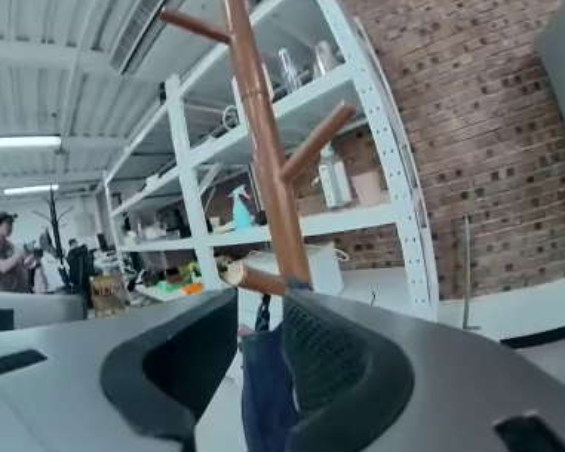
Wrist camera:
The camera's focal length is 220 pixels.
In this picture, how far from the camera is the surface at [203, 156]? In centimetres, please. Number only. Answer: 99.9
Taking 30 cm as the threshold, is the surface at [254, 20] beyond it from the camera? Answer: yes
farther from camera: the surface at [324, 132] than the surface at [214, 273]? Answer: no
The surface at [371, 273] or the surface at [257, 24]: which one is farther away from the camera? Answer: surface at [371, 273]
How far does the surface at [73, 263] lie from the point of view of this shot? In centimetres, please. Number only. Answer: 238.2
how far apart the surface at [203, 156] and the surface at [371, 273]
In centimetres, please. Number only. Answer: 107.8
